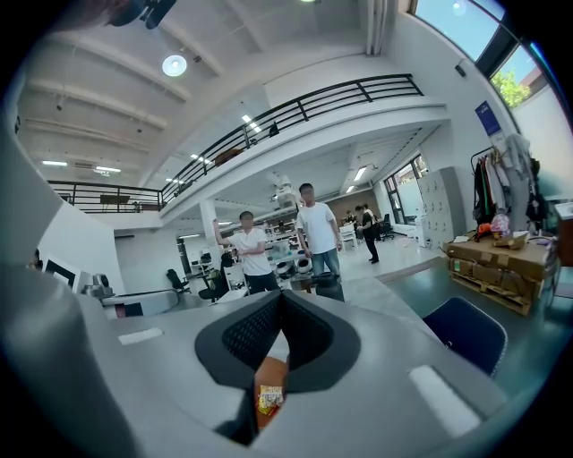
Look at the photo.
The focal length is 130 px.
Now find how far the surface at (167,270) is from the surface at (365,298).
Answer: ~6.44 m
How far apart are the surface at (230,268) and the surface at (162,236) in real space, point to point?
Answer: ~4.66 m
Check whether the distance from the camera to the surface at (162,236) is below 3 m. (yes/no)
Answer: no
Does the surface at (213,216) appear closer to the camera than the surface at (230,268) in this picture? (yes/no)
Answer: no
